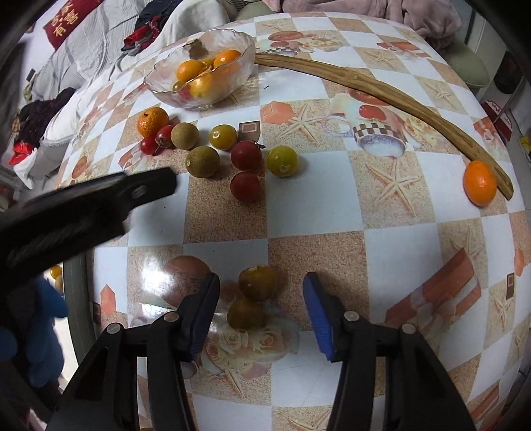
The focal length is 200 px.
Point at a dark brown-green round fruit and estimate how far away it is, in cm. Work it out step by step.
Position in the image: (257, 281)
Endpoints: (238, 283), (276, 283)
Span in the image = 276 − 238 = 38 px
Physical span ≈ 2.3 cm
Depth = focal length × physical span / span in the image = 200 × 2.3 / 38 = 12.1 cm
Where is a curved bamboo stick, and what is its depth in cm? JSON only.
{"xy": [356, 81], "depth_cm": 14.7}
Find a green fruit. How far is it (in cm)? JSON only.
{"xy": [201, 163], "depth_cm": 14.0}
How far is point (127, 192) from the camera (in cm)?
8.6
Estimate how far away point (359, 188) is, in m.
0.132
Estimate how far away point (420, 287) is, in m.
0.105
